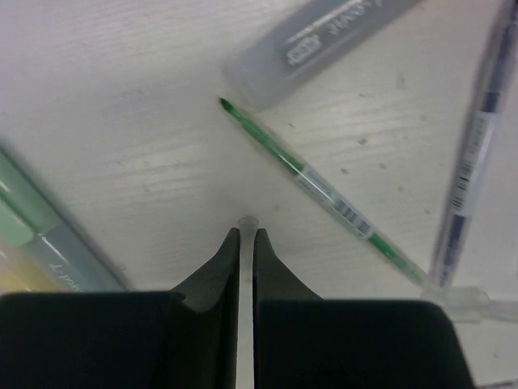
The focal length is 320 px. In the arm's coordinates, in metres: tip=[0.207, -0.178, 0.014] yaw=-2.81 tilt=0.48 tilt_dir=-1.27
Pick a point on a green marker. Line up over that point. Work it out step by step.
Green marker: pixel (304, 174)
Going straight down, the gripper lands at: (247, 238)
Gap right in the image ≈ 0.026 m
Gap up in the image ≈ 0.035 m
Image right, in the arm's axes = (cos(yaw), sin(yaw)) = (cos(-2.81), sin(-2.81)) = (-0.946, -0.326)
Image up, in the arm's axes = (-sin(yaw), cos(yaw)) = (0.326, -0.946)
Move = gap right × image right + gap up × image up = 0.026 × (-0.946, -0.326) + 0.035 × (0.326, -0.946) = (-0.013, -0.042) m
Target = tip + move = (0.207, -0.178) + (-0.013, -0.042) = (0.194, -0.220) m
Length of the move = √((-0.013)² + (-0.042)²) = 0.044 m
Lined up to begin with (within 0.02 m)? 0.044 ≥ 0.02, so no
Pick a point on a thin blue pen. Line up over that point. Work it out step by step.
Thin blue pen: pixel (497, 77)
Going straight down, the gripper lands at: (247, 238)
Gap right in the image ≈ 0.104 m
Gap up in the image ≈ 0.077 m
Image right, in the arm's axes = (cos(yaw), sin(yaw)) = (cos(-2.81), sin(-2.81)) = (-0.946, -0.326)
Image up, in the arm's axes = (-sin(yaw), cos(yaw)) = (0.326, -0.946)
Move = gap right × image right + gap up × image up = 0.104 × (-0.946, -0.326) + 0.077 × (0.326, -0.946) = (-0.073, -0.107) m
Target = tip + move = (0.207, -0.178) + (-0.073, -0.107) = (0.134, -0.285) m
Length of the move = √((-0.073)² + (-0.107)²) = 0.130 m
Lined up to begin with (within 0.02 m)? 0.130 ≥ 0.02, so no
